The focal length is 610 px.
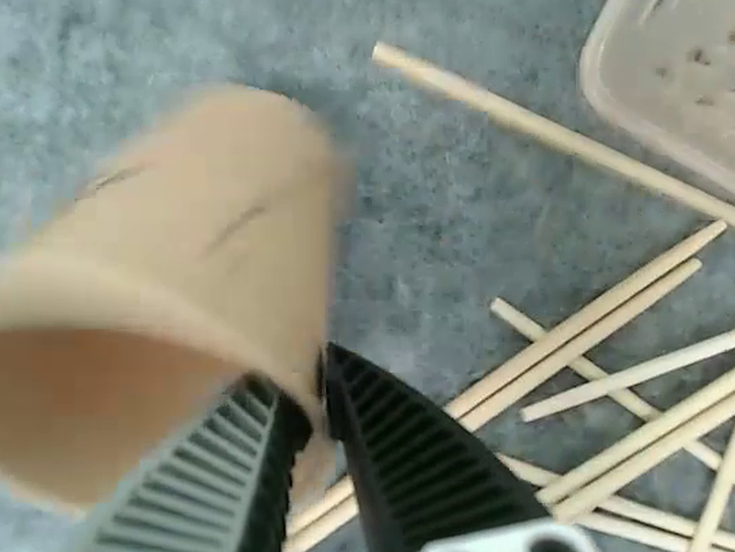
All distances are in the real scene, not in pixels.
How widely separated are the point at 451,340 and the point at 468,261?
2.6 centimetres

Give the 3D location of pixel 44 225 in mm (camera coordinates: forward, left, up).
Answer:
(181, 94, 15)

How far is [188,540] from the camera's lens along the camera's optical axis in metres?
0.081

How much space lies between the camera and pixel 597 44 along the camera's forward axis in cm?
19.8

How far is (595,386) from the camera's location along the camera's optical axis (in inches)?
7.97

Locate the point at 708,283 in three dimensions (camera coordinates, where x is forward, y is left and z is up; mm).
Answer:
(209, -117, -3)

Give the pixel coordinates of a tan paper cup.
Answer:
(175, 271)

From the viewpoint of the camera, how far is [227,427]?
4.10 inches

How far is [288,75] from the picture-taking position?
0.188 meters

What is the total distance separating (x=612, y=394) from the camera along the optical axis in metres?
0.204

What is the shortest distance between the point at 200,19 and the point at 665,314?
176 millimetres

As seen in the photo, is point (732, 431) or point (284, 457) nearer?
point (284, 457)

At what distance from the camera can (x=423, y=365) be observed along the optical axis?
0.646 feet

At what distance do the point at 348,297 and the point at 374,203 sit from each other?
0.031 meters

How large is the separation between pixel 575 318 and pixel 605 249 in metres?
0.026

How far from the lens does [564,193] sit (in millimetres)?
201

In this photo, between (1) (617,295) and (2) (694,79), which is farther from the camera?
(1) (617,295)
